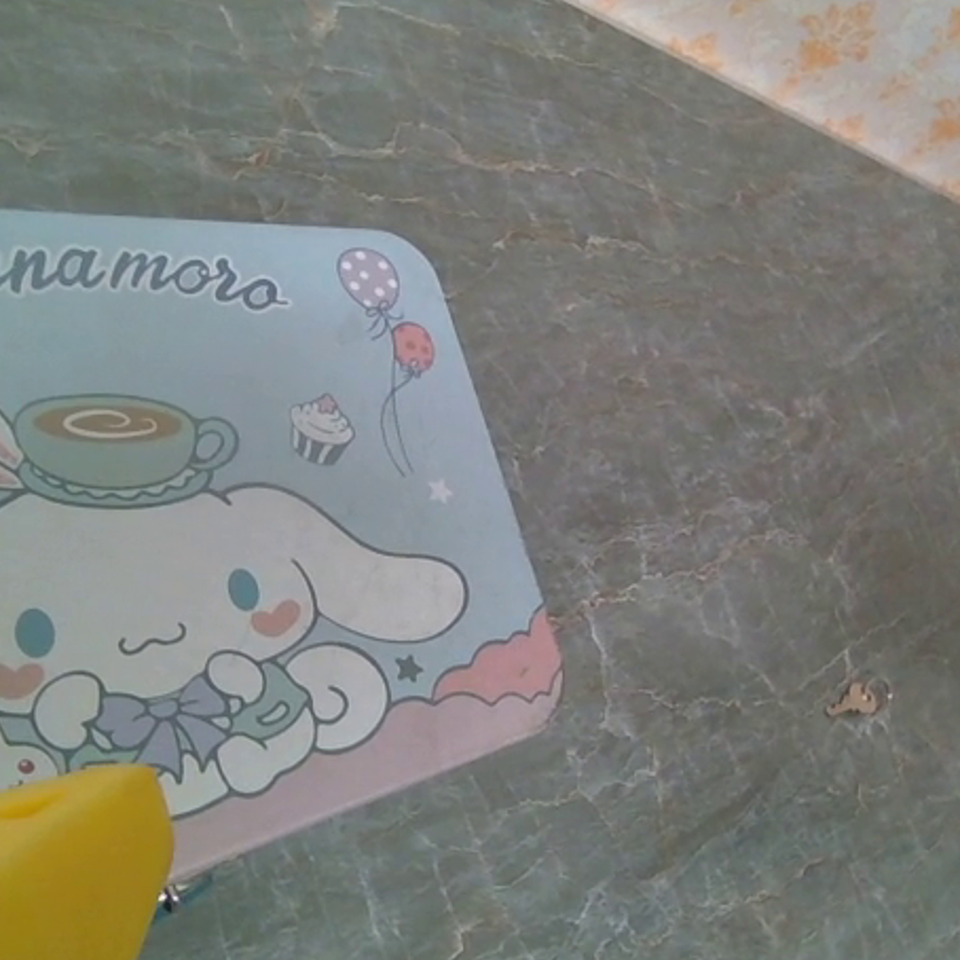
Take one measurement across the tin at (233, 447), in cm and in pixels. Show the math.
True size ≈ 13.0 cm
Opposite edges: (233, 225), (233, 853)
Size in the image = 853 − 225 = 628 px
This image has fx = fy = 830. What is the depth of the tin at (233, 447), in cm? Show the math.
Depth = focal length × true size / size in the image = 830 × 13.0 / 628 = 17.2 cm
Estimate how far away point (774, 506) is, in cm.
37.7
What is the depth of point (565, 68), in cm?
40.5
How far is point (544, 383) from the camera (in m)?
0.325
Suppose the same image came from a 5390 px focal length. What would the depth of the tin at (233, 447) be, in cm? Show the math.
Depth = focal length × true size / size in the image = 5390 × 13.0 / 628 = 111.6 cm
